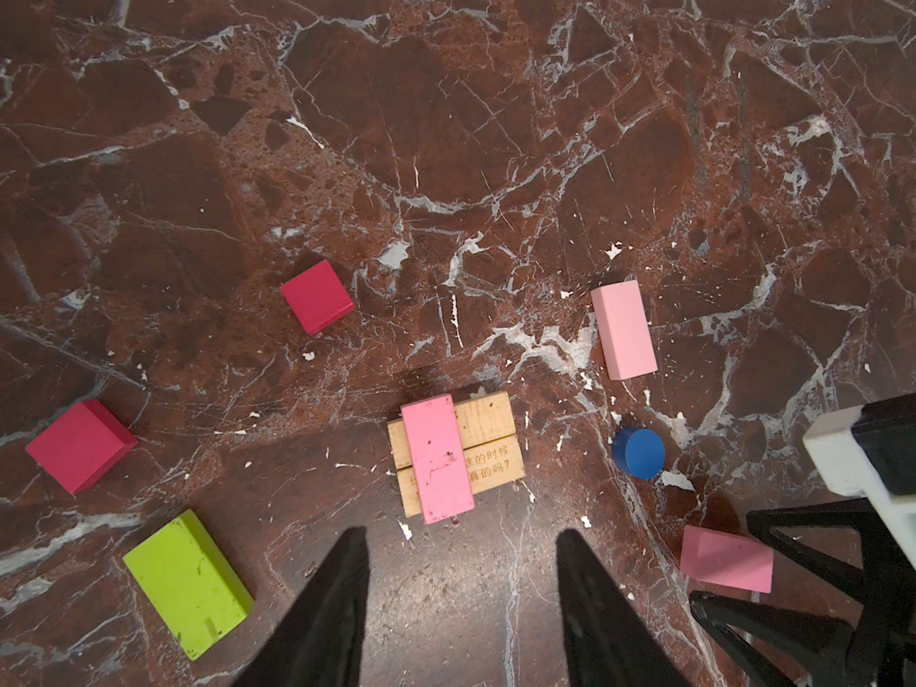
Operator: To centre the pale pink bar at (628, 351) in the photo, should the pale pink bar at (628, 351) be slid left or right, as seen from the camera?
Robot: Left
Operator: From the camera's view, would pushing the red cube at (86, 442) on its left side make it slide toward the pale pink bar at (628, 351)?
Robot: Yes
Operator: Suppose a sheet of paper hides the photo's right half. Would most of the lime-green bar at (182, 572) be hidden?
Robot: No
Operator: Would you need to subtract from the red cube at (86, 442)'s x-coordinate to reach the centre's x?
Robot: No
